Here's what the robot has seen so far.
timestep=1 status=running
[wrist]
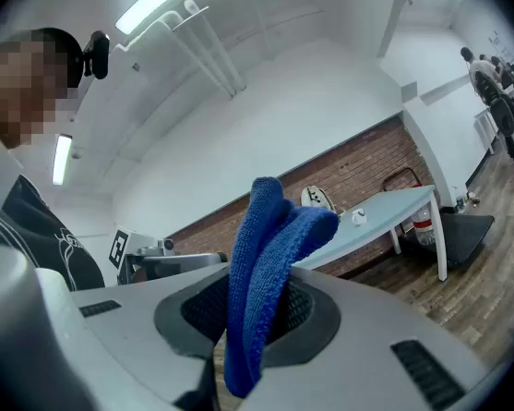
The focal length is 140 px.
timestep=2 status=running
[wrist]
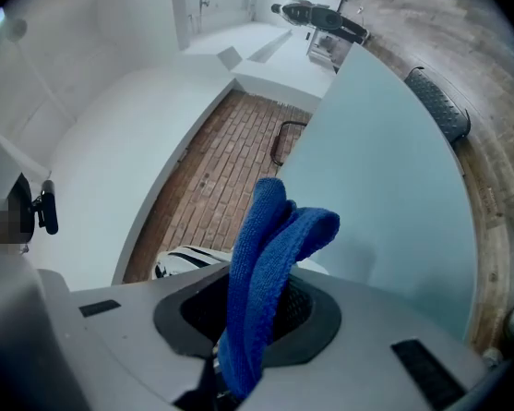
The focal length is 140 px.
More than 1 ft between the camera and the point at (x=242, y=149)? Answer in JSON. {"value": true}
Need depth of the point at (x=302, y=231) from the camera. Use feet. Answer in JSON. {"value_ft": 0.3}
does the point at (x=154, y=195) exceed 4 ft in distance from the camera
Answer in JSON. {"value": false}
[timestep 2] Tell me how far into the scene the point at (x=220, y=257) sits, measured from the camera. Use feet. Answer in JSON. {"value_ft": 1.8}
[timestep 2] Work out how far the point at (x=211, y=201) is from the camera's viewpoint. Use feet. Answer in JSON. {"value_ft": 2.8}
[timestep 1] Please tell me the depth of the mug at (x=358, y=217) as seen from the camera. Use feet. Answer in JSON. {"value_ft": 2.6}
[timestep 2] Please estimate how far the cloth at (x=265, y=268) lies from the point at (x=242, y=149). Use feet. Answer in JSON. {"value_ft": 3.3}
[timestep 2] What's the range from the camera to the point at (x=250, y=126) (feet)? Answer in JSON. {"value_ft": 3.5}
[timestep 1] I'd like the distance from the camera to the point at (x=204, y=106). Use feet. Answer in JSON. {"value_ft": 5.7}
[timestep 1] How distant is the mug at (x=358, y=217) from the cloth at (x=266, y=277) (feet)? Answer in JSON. {"value_ft": 3.2}
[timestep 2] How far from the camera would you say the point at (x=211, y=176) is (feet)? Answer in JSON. {"value_ft": 2.9}
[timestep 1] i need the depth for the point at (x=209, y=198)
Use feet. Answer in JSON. {"value_ft": 5.7}
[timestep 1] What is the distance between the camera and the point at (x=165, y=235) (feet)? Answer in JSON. {"value_ft": 6.5}
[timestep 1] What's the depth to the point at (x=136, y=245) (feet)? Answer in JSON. {"value_ft": 0.6}
